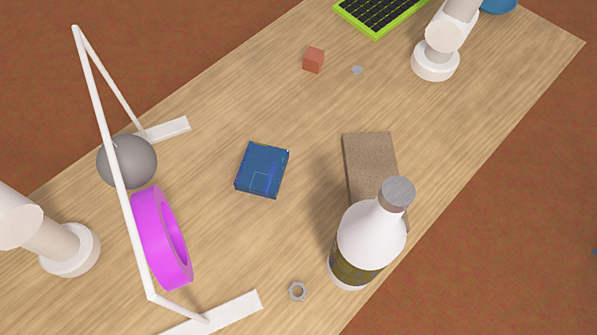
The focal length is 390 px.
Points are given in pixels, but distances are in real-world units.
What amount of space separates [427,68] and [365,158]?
239mm

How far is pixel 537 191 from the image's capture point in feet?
5.596

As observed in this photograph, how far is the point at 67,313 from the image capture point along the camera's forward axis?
0.568 meters

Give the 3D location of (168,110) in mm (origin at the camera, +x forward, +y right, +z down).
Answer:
(733, -247, -109)

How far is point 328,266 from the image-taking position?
0.585 m

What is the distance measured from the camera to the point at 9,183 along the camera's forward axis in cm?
167.4

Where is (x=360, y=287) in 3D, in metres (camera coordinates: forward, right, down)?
(0.570, 0.092, 0.178)

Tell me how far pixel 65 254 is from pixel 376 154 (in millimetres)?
505

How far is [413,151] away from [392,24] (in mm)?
306

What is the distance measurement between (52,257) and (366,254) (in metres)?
0.439

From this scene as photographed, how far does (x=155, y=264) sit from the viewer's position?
1.198ft

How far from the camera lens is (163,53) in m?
2.021

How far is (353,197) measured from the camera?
63.1 centimetres

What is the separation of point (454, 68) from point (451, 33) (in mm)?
101

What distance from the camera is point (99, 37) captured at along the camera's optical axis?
2063 mm

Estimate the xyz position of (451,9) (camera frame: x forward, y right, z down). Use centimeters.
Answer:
(64.9, 25.8, -26.7)

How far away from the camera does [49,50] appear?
6.615ft

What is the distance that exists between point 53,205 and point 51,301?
15.9 centimetres
